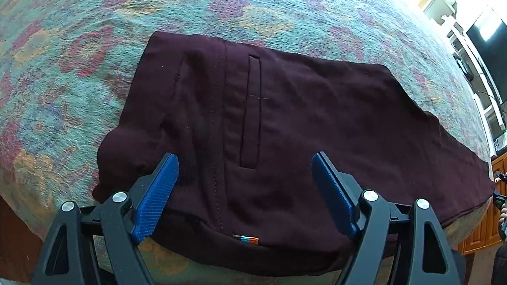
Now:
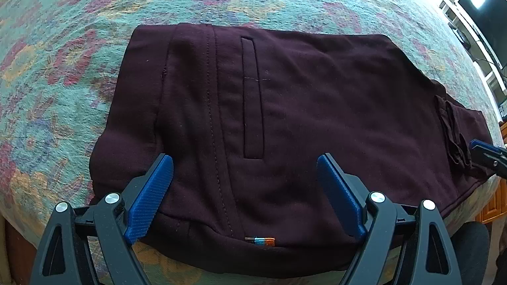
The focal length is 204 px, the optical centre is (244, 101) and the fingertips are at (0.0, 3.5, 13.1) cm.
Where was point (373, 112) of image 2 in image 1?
[361, 137]
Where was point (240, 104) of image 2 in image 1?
[241, 117]
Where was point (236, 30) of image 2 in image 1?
[245, 47]
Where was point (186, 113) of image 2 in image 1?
[192, 119]
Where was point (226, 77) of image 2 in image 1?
[231, 92]
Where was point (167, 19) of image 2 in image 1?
[181, 26]
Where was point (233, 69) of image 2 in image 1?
[239, 85]
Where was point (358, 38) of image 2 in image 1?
[358, 66]
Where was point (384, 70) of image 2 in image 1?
[378, 99]
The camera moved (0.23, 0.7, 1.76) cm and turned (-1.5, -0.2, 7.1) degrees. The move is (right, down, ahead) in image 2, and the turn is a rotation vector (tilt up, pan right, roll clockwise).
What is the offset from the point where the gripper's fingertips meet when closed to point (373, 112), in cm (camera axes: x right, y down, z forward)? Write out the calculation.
In image 1: (361, 137)
Lens distortion: too large to triangulate
Estimated depth ~ 15.9 cm
Right of the camera ~ 11.9 cm
Down from the camera ~ 0.9 cm
Offset = (right, down, depth) - fingertips = (11.9, 0.9, 15.9) - (0.0, 3.5, 13.1) = (11.9, -2.6, 2.8) cm
Between the fingers? no
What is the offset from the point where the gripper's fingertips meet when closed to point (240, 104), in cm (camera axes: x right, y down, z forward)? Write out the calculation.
In image 1: (241, 117)
Lens distortion: small
Without the rotation = (241, 117) rotated by (1.5, 0.2, -7.1) degrees = (243, 112)
Parallax in y = 112 - 104 = 8 px, too small to triangulate
Estimated depth ~ 13.6 cm
Right of the camera = (x - centre x) * depth / focal length = (240 - 244) * 13.6 / 204 = -0.3 cm
Down from the camera = (y - centre y) * depth / focal length = (104 - 101) * 13.6 / 204 = 0.2 cm
Offset = (right, down, depth) - fingertips = (-0.3, 0.2, 13.6) - (0.0, 3.5, 13.1) = (-0.3, -3.3, 0.5) cm
Between the fingers? no
